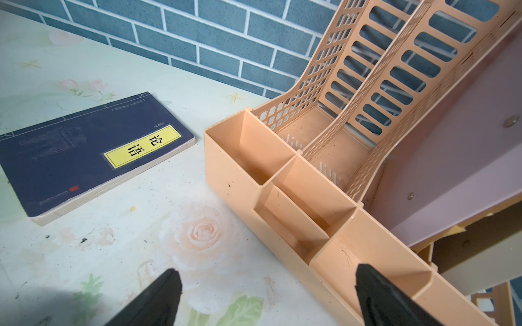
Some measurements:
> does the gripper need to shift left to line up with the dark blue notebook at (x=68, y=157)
Yes
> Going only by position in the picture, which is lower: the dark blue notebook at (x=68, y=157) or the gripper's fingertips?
The gripper's fingertips
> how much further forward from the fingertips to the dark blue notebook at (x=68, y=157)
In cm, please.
About 13.8 cm
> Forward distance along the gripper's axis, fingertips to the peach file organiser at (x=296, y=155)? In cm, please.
About 12.5 cm
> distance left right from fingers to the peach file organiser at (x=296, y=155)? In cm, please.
3.6 cm right
